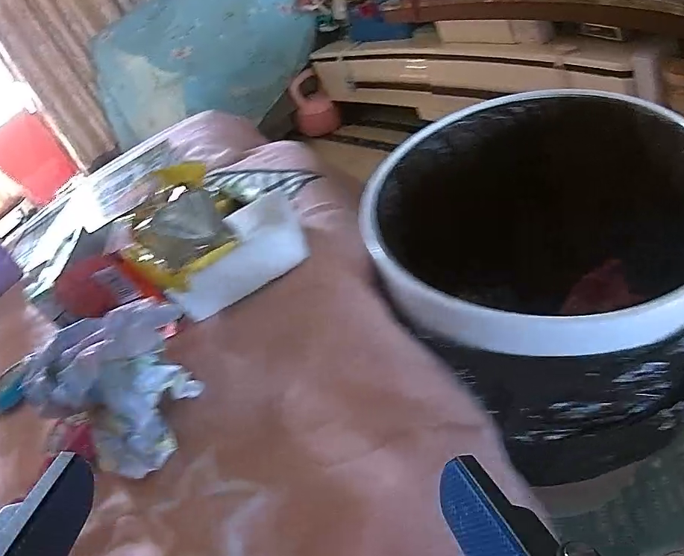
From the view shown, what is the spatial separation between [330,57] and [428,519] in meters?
1.532

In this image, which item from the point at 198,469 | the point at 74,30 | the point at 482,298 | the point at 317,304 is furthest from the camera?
the point at 74,30

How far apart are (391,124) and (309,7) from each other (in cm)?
51.7

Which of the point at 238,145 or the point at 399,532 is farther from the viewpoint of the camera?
the point at 238,145

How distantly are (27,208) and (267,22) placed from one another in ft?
8.326

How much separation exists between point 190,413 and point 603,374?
0.581ft

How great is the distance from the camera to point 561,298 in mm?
310

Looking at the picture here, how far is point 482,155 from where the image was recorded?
28.3 cm

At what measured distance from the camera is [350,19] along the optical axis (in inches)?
52.70

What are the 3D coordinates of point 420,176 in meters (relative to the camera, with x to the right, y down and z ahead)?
(0.048, -0.061, 0.270)

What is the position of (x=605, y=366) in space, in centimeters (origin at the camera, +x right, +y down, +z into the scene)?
(9.3, 2.7, 13.9)

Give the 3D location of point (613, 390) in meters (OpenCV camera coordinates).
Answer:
(0.103, 0.038, 0.146)

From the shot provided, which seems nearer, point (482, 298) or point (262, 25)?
point (482, 298)

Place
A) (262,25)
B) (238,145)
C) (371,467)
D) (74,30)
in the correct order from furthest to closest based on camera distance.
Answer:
(74,30)
(262,25)
(238,145)
(371,467)

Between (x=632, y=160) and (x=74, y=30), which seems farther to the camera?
(x=74, y=30)

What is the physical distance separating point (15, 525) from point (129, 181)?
45.4 cm

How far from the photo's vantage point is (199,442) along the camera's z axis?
0.606 ft

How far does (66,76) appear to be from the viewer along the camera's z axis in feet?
5.922

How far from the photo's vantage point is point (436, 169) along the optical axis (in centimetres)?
27.6

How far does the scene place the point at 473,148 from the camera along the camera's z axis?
0.924 ft

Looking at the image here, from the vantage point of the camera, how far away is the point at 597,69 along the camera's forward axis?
0.754 m

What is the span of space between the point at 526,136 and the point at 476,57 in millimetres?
869

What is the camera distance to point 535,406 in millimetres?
160
